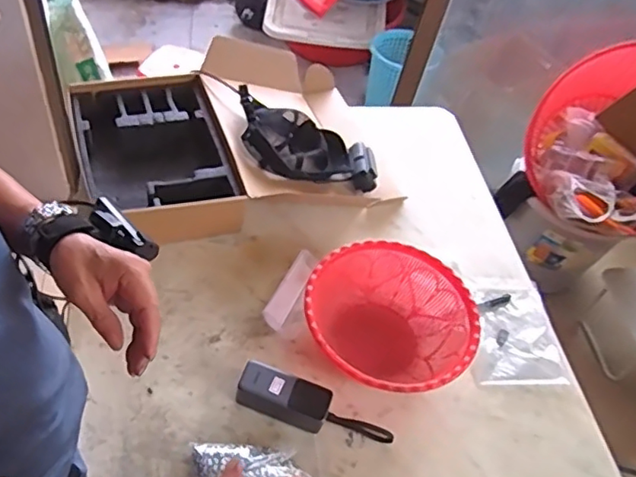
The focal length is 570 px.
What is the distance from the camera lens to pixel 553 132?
1.823 meters

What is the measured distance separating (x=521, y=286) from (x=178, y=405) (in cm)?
63.2

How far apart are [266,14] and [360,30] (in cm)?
39.4

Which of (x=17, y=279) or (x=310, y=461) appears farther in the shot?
(x=310, y=461)

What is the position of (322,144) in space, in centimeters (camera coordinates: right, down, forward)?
(0.1, -17.5, 112.2)

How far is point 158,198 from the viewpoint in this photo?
3.111 feet

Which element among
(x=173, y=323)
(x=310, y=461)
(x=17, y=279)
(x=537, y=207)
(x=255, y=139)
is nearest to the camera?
(x=17, y=279)

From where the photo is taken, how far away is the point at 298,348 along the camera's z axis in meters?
0.906

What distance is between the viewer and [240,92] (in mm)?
1100

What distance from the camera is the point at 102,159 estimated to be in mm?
1052

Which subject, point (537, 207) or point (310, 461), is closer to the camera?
point (310, 461)

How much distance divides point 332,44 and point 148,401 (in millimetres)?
1893

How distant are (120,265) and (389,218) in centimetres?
73.1

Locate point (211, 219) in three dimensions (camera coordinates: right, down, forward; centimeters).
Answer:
(-18.8, -3.3, 98.7)

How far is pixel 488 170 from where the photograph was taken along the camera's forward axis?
1874 mm

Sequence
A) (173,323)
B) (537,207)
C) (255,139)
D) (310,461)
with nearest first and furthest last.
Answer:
(310,461) → (173,323) → (255,139) → (537,207)

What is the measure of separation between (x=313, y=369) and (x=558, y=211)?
97.0cm

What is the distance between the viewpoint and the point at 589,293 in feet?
6.406

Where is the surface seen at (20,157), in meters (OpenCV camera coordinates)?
(-0.854, -0.237, 1.549)

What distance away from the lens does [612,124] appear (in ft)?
5.732

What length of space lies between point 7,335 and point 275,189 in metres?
0.613

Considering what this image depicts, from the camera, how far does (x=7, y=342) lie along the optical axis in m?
0.444
